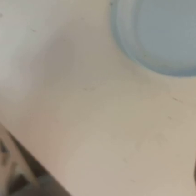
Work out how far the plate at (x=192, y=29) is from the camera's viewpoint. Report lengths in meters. 0.340 m
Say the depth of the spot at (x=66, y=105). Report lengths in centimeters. 40.7 cm
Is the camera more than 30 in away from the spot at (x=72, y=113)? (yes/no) no
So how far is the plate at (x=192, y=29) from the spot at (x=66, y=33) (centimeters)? 18.7 cm
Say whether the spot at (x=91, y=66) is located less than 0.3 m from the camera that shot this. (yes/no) no
